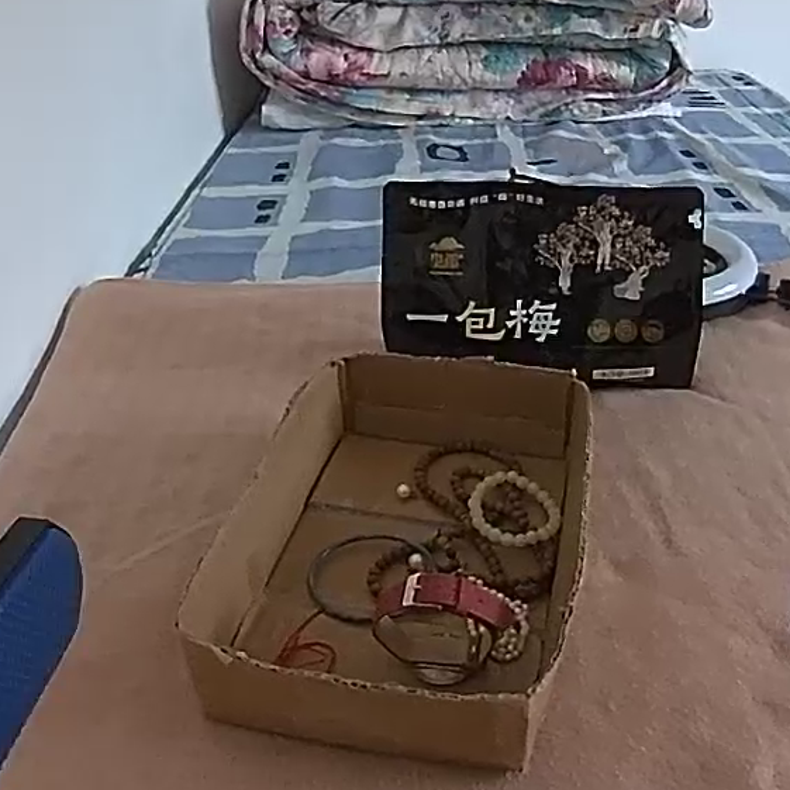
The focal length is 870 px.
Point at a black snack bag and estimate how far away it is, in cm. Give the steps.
Pixel: (555, 276)
Endpoints: (382, 273), (700, 288)
Size in the image = sqrt((700 - 382)^2 + (288 - 273)^2) = 318 px
Actual size ≈ 23.3 cm
Depth = focal length * actual size / size in the image = 870 * 23.3 / 318 = 63.7 cm
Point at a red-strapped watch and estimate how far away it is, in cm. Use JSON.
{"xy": [462, 593], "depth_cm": 37.2}
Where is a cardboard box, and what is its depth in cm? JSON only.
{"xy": [352, 435], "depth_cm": 58.2}
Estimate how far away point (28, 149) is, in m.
0.660
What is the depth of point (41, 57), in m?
0.681
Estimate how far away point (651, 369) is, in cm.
62.7
